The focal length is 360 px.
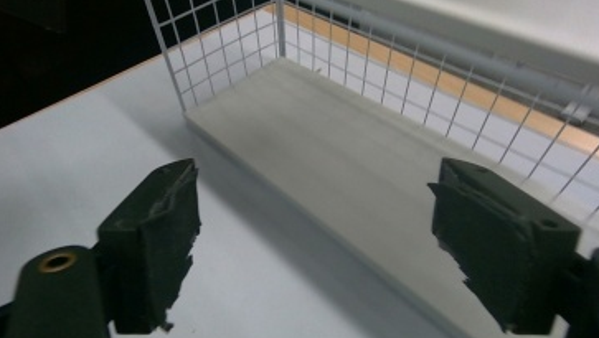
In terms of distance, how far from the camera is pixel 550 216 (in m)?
0.072

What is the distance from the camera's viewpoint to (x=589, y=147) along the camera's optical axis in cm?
35.8

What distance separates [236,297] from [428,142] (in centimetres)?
22.2

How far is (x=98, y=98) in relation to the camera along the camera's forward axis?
437 millimetres

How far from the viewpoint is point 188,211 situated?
88 millimetres

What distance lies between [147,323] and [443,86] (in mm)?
425

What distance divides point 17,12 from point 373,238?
0.275m

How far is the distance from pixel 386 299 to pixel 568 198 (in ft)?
0.575

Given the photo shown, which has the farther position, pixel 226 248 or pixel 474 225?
pixel 226 248

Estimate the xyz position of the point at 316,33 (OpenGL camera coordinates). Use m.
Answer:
(0.023, 0.192, -0.505)

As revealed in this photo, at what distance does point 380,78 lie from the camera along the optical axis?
1.420ft

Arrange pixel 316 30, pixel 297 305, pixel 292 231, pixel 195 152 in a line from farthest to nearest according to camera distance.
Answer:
pixel 316 30 > pixel 195 152 > pixel 292 231 > pixel 297 305

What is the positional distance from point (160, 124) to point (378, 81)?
258 mm

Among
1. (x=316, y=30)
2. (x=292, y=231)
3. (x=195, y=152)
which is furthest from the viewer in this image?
(x=316, y=30)

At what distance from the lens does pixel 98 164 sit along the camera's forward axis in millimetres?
364

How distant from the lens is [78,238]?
0.309 m

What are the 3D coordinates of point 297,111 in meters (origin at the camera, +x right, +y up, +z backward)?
(-0.002, 0.062, -0.381)

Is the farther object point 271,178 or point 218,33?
point 218,33

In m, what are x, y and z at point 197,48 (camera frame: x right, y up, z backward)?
(-0.145, 0.170, -0.497)

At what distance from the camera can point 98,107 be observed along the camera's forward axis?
0.424m

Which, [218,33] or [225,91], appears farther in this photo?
[218,33]

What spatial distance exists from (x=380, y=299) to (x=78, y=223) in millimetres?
269

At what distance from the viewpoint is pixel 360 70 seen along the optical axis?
446 millimetres
